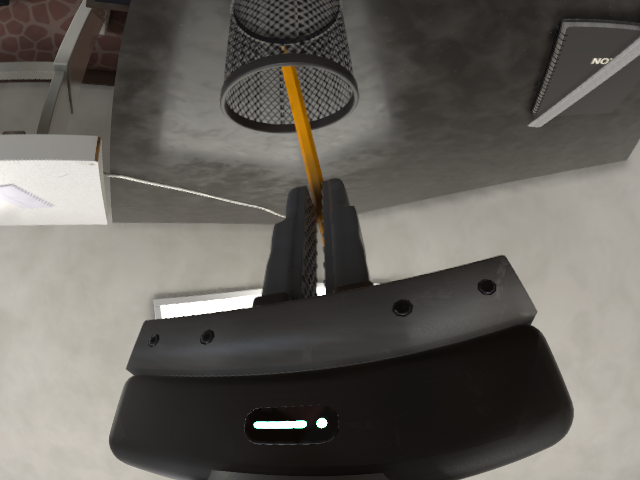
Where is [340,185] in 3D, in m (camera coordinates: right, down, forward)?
(0.010, -0.026, 0.137)

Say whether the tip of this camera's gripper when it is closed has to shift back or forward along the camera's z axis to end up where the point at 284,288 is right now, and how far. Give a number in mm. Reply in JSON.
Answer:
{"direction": "back", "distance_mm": 59}

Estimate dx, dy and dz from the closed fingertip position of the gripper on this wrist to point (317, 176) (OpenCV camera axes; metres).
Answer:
(-0.001, -0.012, -0.001)

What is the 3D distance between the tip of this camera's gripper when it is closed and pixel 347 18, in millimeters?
161

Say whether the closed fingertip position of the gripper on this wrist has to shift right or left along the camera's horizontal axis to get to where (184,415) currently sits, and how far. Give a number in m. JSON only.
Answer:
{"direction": "left", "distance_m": 0.030}

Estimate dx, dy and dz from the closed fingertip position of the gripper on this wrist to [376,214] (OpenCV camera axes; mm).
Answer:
(241, -86, 1057)

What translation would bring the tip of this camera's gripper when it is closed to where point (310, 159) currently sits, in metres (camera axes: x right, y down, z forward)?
(-0.005, -0.021, -0.001)

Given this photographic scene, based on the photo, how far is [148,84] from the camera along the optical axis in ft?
0.76

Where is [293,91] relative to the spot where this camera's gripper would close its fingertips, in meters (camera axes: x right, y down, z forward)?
(-0.015, -0.063, -0.002)

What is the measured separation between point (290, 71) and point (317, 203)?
0.270 feet

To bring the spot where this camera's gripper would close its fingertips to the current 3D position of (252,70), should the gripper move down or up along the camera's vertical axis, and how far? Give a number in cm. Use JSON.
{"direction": "up", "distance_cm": 5.9}

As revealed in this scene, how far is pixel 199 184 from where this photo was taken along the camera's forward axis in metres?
0.61

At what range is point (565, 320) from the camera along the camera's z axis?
0.62 metres

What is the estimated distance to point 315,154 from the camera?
0.504 ft

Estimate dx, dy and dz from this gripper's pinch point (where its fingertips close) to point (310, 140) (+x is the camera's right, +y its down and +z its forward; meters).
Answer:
(-0.005, -0.032, -0.001)

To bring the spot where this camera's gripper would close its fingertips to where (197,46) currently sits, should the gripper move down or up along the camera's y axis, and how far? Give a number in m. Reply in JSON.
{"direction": "up", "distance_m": 0.146}

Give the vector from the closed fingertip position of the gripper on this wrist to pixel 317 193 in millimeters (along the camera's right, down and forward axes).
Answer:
(-1, -2, -1)

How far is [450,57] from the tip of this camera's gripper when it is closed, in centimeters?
22.2
